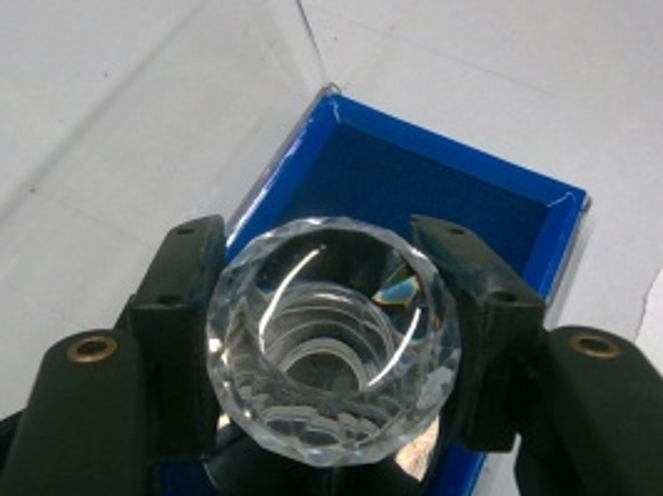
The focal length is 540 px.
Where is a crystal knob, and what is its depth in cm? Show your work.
Position in the image: (335, 355)
Edge pixels: (333, 220), (333, 464)
Span in pixels = 464 − 220 = 244 px
Real span ≈ 4.3 cm
Distance = focal length × real span / span in pixels = 540 × 4.3 / 244 = 9.5 cm
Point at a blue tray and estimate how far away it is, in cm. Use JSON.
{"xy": [367, 168], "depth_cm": 15.9}
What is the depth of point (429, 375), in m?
0.09
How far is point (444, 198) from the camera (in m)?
0.15
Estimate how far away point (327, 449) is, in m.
0.09
